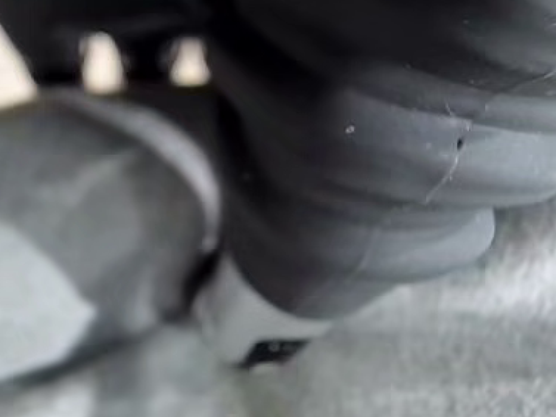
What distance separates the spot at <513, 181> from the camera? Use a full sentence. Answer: Along the camera's viewing axis, the spot at <513, 181> is 0.07 metres out.
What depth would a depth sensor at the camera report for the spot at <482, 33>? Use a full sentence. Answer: The spot at <482, 33> has a depth from the camera of 0.06 metres.
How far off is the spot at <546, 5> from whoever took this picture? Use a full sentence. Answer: The distance between the lens and the spot at <546, 5> is 0.05 metres.
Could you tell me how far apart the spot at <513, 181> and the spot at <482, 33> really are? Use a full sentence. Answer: As the crow flies, the spot at <513, 181> to the spot at <482, 33> is 0.02 metres.
